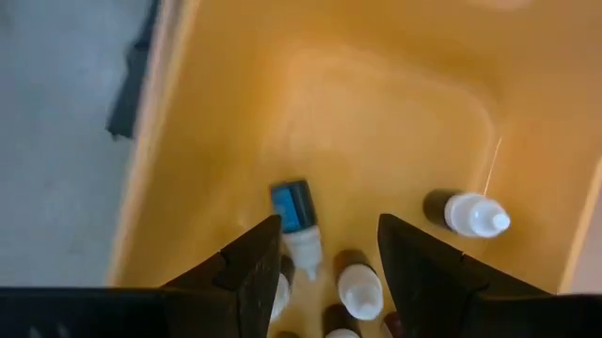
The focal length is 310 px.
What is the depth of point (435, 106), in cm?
15.1
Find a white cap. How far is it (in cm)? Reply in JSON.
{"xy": [358, 285], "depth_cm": 11.6}
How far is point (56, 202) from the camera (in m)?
0.933
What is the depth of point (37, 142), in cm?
93.2
